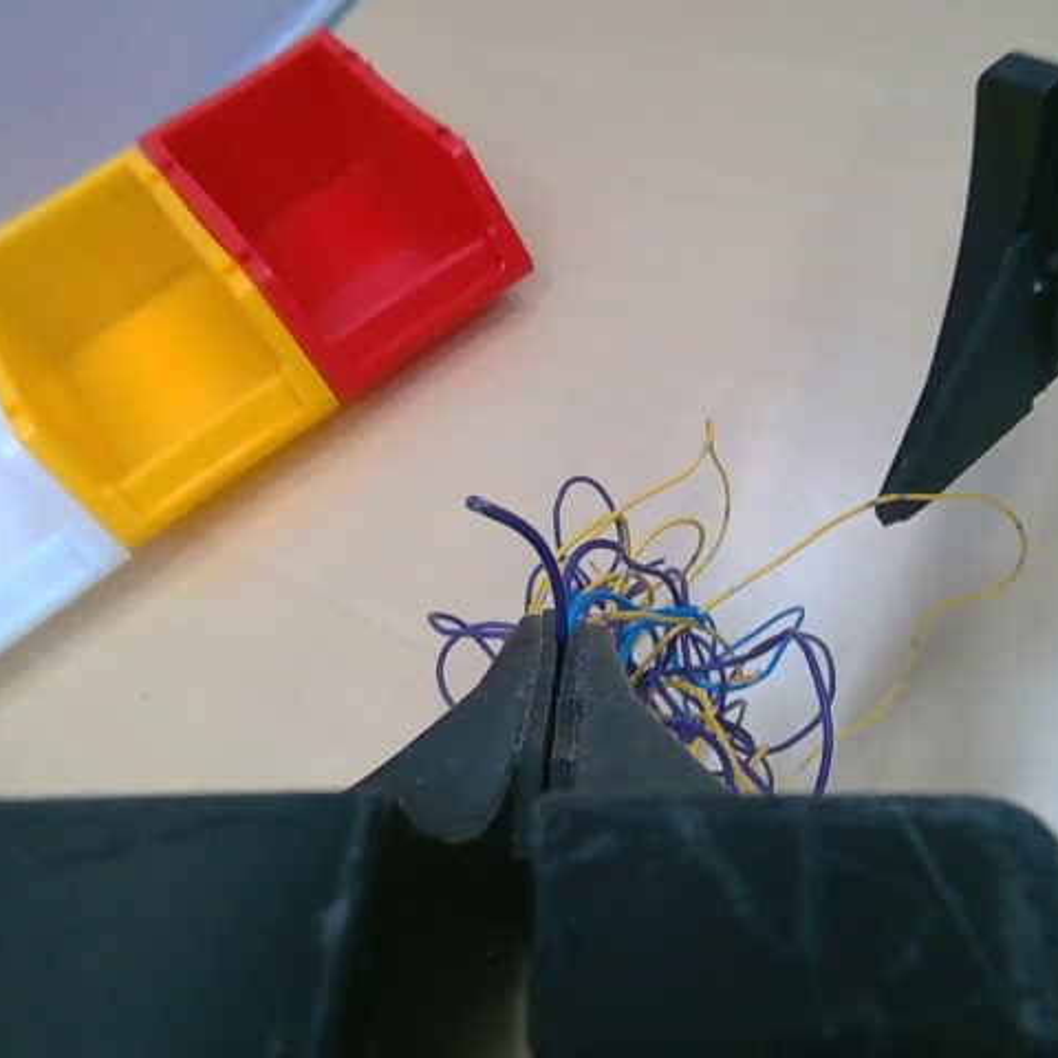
How far is the white bin near column 3, row 574 to the yellow bin near column 139, row 364?
A. 0.384 m
B. 0.241 m
C. 0.152 m
=> C
Could you tell me the width of the red bin near column 360, row 214?
A. 0.117 m
B. 0.060 m
=> A
Planning a pinch grasp on the yellow bin near column 139, row 364: how wide is it?
A. 0.260 m
B. 0.119 m
C. 1.240 m
D. 0.568 m
=> B
Identify the one closer to the camera: the white bin near column 3, row 574 or the yellow bin near column 139, row 364.
A. the yellow bin
B. the white bin
=> B
